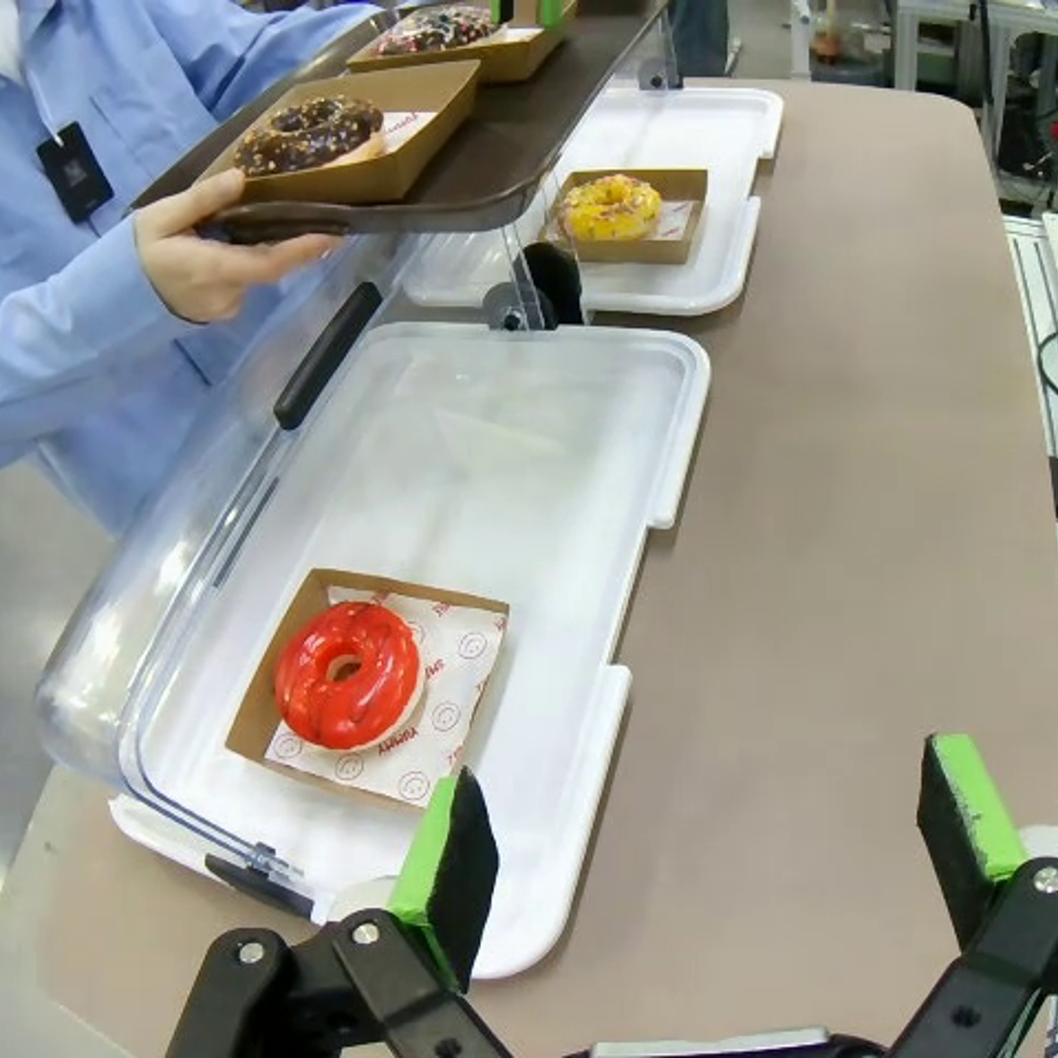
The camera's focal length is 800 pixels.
**Question:** To line the yellow sprinkled donut near (611, 208) up horizontally with the chocolate sprinkle donut near (311, 133) in the image, which way should it slide, left or right?
**Answer:** left

**Question:** A vertical line sweeps across the photo from left to right. Which does it reach last, the chocolate sprinkle donut near (311, 133) or the yellow sprinkled donut near (611, 208)?
**Answer:** the yellow sprinkled donut

**Question:** Suppose a depth sensor read the yellow sprinkled donut near (611, 208) as exactly as far away as the red-glazed donut near (351, 682), and the reading for the red-glazed donut near (351, 682) was accurate. Was the reading for the yellow sprinkled donut near (611, 208) too low or too high?
**Answer:** too low

**Question:** Suppose a depth sensor read the yellow sprinkled donut near (611, 208) as exactly as far away as the chocolate sprinkle donut near (311, 133), and the reading for the chocolate sprinkle donut near (311, 133) was accurate. Was the reading for the yellow sprinkled donut near (611, 208) too low or too high?
**Answer:** too low

